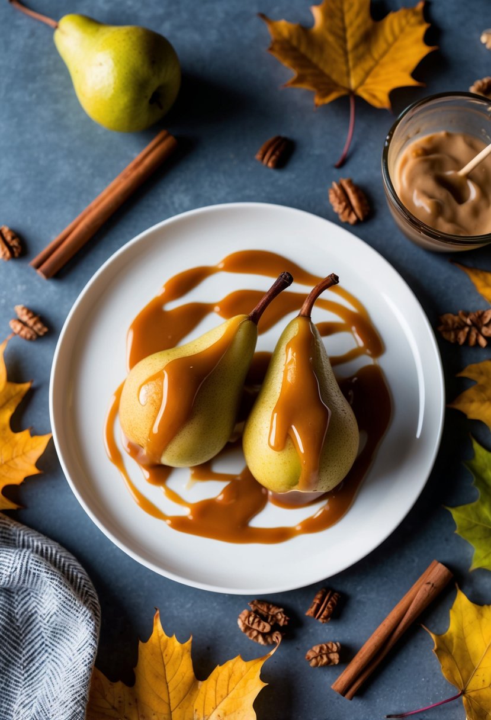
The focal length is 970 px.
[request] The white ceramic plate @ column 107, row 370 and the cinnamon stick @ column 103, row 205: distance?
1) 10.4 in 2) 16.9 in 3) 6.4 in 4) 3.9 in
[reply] 4) 3.9 in
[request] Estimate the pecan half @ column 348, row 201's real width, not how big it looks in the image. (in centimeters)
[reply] 2.1 cm
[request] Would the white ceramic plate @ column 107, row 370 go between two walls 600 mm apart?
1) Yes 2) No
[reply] 1) Yes
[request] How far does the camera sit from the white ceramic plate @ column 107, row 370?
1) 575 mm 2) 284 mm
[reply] 1) 575 mm
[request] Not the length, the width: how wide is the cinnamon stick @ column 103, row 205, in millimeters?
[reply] 13 mm
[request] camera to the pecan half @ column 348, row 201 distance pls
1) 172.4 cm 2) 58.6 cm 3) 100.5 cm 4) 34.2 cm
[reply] 2) 58.6 cm
